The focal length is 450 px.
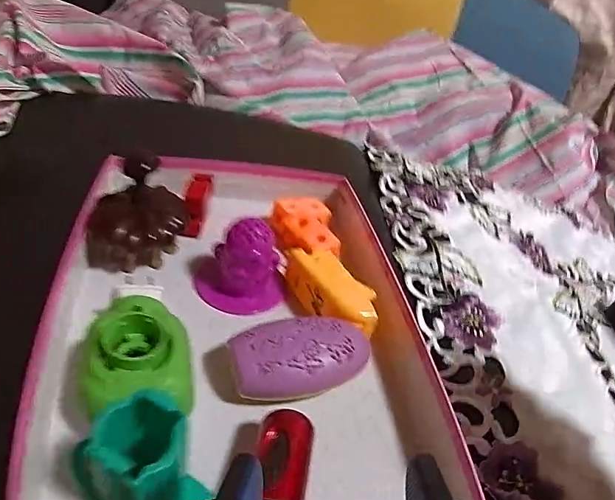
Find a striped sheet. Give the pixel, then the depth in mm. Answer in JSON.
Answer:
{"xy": [344, 82], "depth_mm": 752}

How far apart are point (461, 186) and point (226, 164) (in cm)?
30.7

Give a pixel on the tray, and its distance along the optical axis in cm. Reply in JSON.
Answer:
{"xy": [49, 347], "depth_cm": 18.2}

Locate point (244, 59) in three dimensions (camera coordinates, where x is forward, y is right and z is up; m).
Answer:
(0.697, -0.104, 0.318)

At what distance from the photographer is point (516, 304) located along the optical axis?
0.357 meters

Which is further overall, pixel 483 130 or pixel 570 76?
pixel 570 76

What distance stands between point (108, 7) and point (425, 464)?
1.175 m

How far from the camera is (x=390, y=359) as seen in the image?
250 millimetres

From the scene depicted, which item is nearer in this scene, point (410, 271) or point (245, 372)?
point (245, 372)

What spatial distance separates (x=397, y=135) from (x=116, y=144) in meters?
0.497

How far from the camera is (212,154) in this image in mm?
427

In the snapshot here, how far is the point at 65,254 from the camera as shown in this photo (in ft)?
0.731

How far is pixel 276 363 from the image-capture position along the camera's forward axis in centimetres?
20.4

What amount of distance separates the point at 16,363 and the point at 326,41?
94.1cm

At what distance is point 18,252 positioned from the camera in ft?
0.852

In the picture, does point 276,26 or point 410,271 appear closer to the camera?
point 410,271

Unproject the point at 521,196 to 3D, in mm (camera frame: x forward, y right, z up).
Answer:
(608, 308, 89)

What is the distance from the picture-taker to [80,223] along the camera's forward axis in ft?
0.802

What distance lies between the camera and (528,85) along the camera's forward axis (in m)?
1.006
